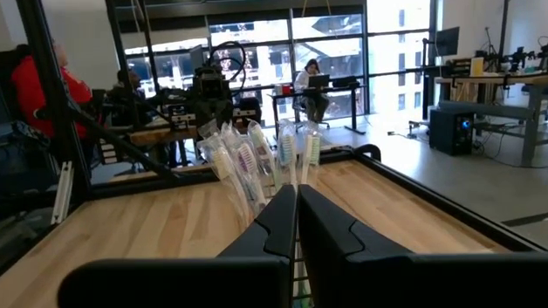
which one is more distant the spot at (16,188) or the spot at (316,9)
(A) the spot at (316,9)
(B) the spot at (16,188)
(A) the spot at (316,9)
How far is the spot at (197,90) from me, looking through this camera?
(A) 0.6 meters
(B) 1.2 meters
(A) 0.6 meters
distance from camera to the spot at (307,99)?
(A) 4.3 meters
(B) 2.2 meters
(A) 4.3 meters
